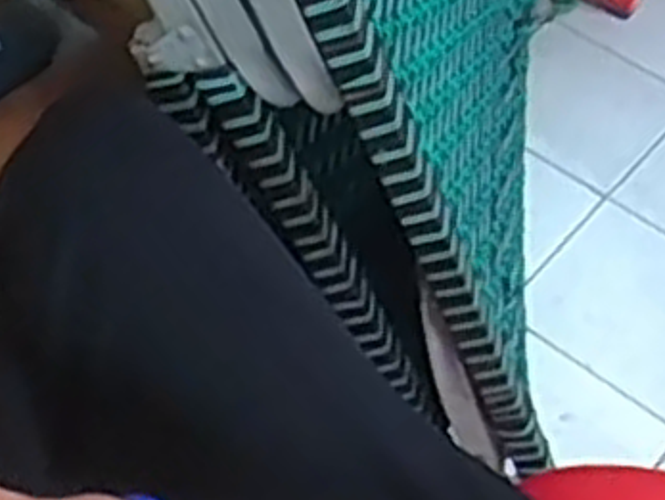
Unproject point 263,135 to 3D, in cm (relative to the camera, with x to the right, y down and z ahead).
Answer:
(-4.3, -7.1, 78.1)

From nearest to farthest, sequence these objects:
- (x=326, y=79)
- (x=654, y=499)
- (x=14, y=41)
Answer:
1. (x=654, y=499)
2. (x=326, y=79)
3. (x=14, y=41)

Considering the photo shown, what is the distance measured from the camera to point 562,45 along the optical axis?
4.751 feet

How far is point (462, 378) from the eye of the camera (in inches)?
37.98

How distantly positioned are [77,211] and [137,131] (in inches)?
2.59

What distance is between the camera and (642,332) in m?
1.243

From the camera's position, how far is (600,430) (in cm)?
117.1

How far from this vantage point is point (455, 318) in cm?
90.4

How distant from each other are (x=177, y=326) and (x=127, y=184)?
0.236 feet

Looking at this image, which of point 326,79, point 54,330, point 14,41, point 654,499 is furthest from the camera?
point 14,41

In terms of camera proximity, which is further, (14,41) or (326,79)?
(14,41)

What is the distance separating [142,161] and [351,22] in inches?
6.38

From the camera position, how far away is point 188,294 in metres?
0.567

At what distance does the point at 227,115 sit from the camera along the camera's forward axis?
769mm

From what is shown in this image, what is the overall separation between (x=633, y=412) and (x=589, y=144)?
1.068 feet

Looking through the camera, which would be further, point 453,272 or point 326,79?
point 453,272

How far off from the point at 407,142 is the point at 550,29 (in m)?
0.705

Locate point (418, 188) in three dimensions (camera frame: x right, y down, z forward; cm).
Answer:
(5.3, -3.8, 79.1)

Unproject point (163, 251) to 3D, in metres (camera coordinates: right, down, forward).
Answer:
(-0.077, 0.001, 0.570)

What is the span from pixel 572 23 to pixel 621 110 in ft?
0.424

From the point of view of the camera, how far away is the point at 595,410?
1.181 m

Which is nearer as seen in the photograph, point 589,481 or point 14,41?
point 589,481

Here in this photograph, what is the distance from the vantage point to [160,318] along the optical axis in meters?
0.564
